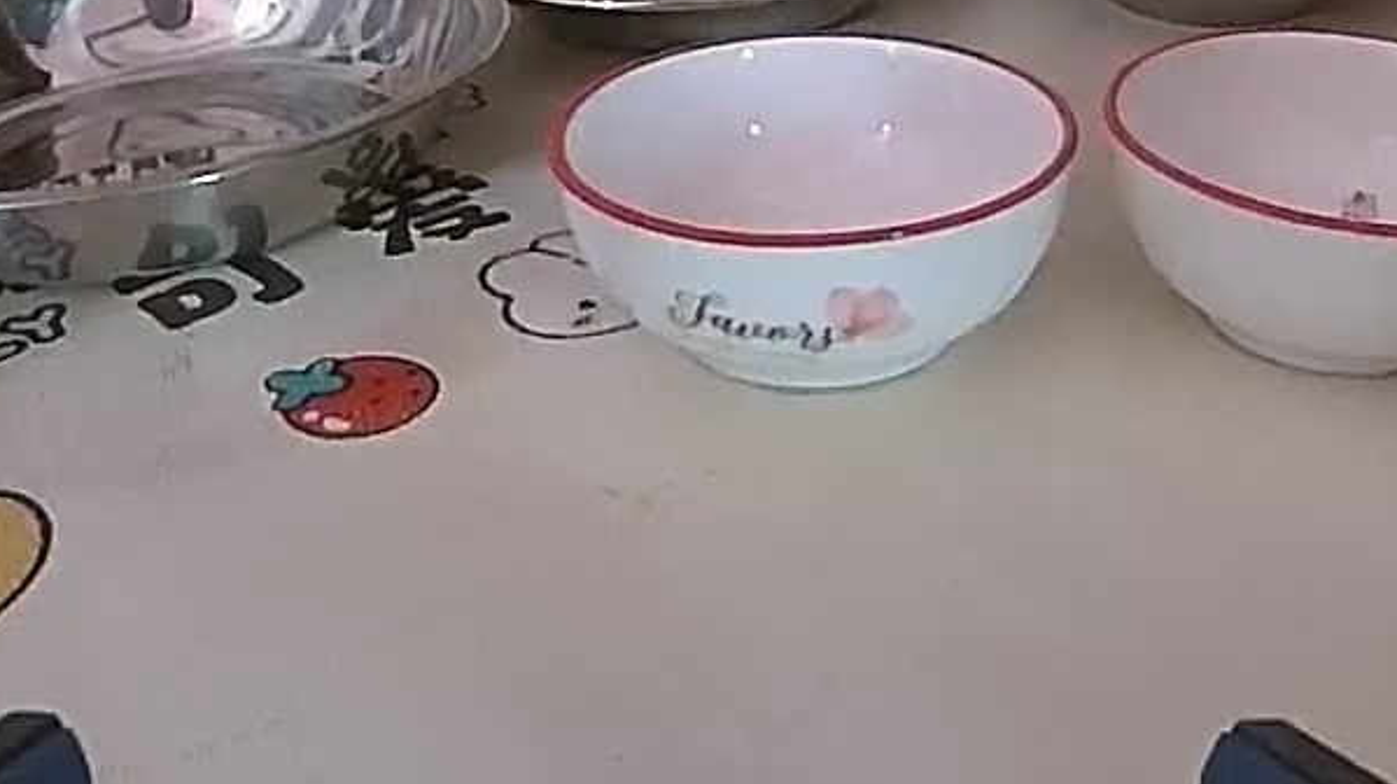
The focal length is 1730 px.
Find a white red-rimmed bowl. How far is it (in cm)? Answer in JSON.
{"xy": [759, 152], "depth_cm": 32.2}
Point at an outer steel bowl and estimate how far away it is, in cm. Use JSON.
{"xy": [162, 110], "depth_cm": 39.8}
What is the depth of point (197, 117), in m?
0.393
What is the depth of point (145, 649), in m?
0.238
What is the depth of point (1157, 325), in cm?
30.2
